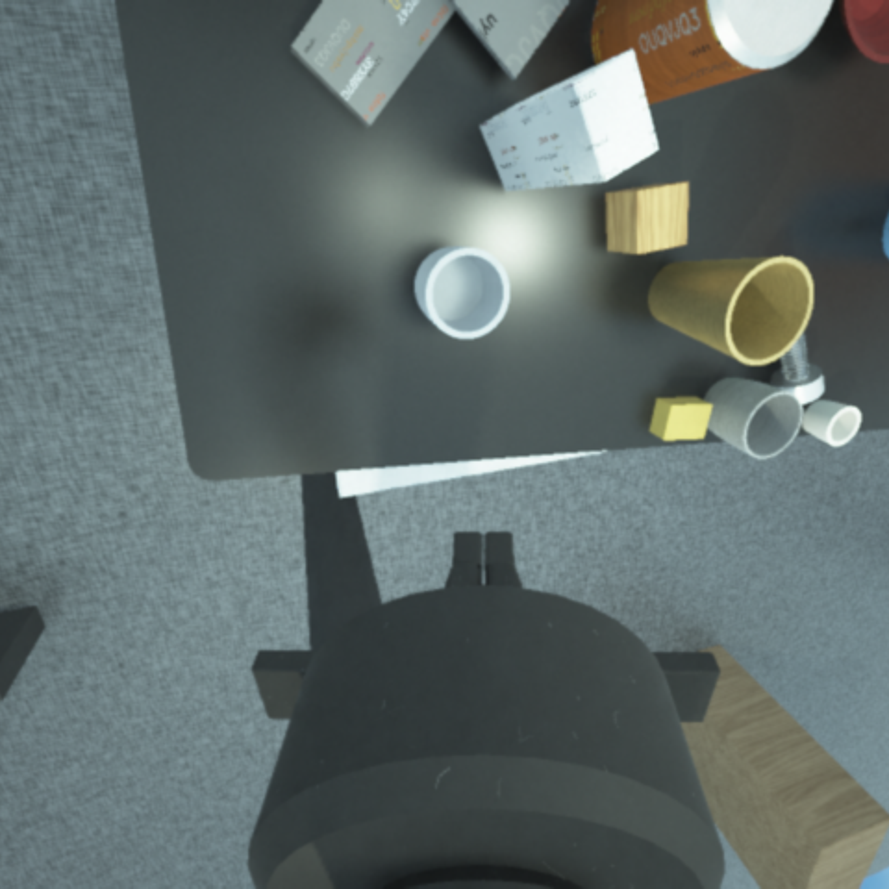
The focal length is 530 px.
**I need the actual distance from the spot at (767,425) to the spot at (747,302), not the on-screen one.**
130 mm

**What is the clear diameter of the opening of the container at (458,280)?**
46 mm

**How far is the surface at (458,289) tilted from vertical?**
90 deg

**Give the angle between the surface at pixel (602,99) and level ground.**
0 deg

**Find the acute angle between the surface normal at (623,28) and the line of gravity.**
90 deg

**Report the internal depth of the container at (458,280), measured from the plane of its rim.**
37 mm

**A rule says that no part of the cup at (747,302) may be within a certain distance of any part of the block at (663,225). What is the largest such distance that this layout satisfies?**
18 mm

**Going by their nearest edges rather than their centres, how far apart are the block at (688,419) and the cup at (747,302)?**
60 mm

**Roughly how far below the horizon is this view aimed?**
63 deg

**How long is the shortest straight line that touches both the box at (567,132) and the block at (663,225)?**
49 mm

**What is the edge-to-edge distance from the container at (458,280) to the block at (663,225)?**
92 mm

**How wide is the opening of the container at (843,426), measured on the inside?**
31 mm

